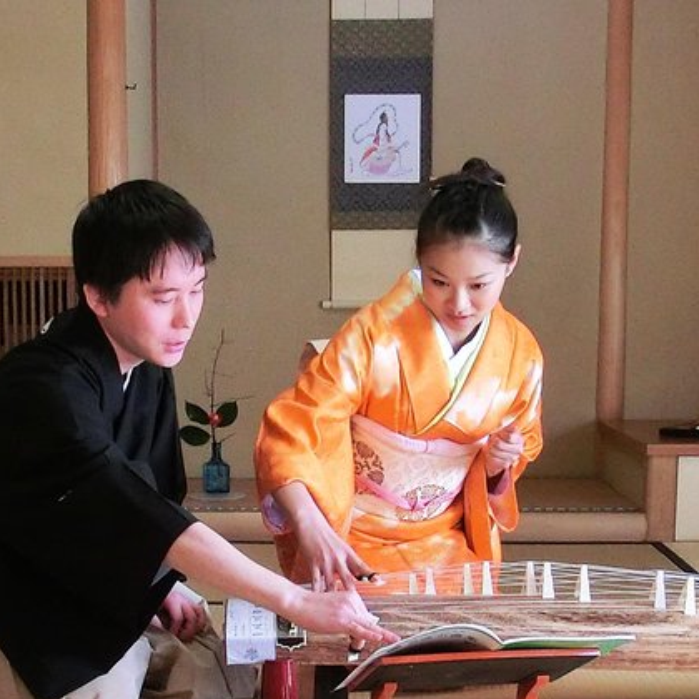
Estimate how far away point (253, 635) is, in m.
1.780
